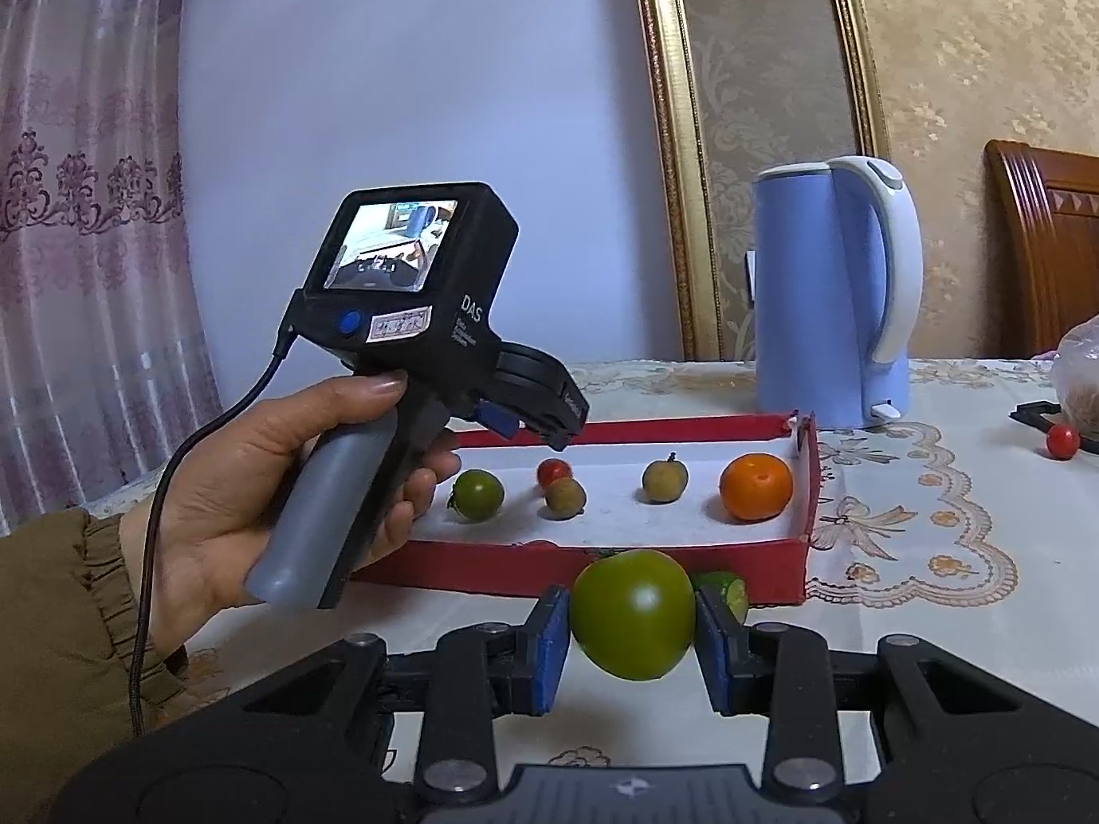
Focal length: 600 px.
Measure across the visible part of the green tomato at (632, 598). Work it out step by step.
Real size: about 3.0 cm
Edges: (632, 550), (632, 680)
Size in the image = 680 - 550 = 130 px
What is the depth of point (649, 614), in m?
0.125
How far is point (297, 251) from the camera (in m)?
1.178
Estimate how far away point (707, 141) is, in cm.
95.0
